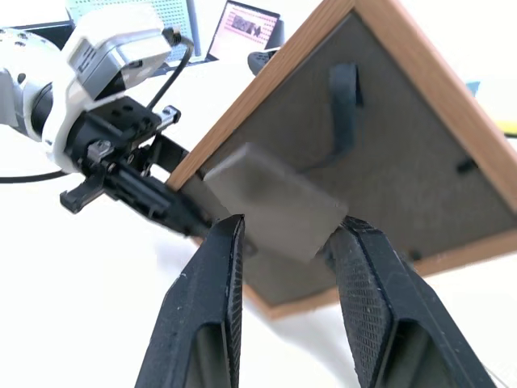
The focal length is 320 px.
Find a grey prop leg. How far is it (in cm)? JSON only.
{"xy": [275, 197], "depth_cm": 10.5}
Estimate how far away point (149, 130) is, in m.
0.194
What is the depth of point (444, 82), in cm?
10.7
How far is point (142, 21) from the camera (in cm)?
15.7
